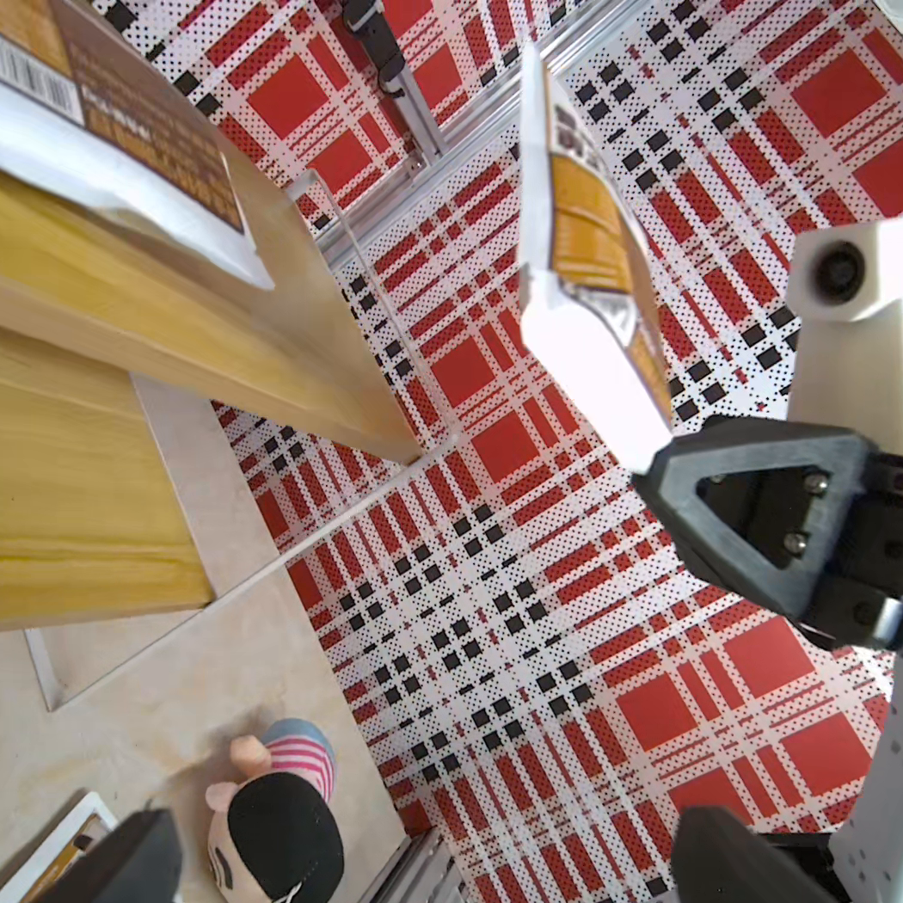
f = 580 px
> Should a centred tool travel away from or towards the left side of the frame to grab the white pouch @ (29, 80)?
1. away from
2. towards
2.
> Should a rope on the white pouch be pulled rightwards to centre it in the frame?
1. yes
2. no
1.
